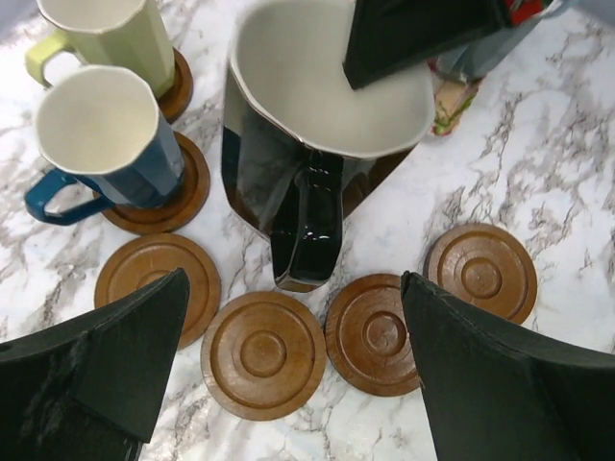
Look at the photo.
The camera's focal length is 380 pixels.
Where in the image do you see a pale yellow-green cup, and how far from the camera (in cm)? If it isn't there, say not visible.
Answer:
x=101, y=38, 27.7 centimetres
How distant is the surface at x=292, y=181 from the surface at x=14, y=258, in cm? Number only.
Answer:
33.3
Estimate the distance from the camera to the surface at x=584, y=188. Give it in cm. Number only.
Answer:
40.5
What's the depth to the dark blue cup, in cm? Number only. If it isn't there, say not visible.
Answer:
26.0
